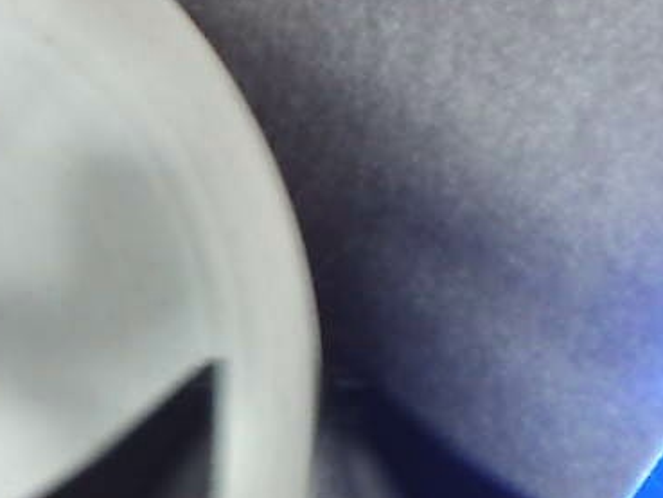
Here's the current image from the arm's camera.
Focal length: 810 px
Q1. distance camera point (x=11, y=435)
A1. 5.9 in

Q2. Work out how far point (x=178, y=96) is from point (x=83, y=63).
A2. 0.7 in

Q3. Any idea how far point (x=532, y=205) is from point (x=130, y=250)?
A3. 2.8 in

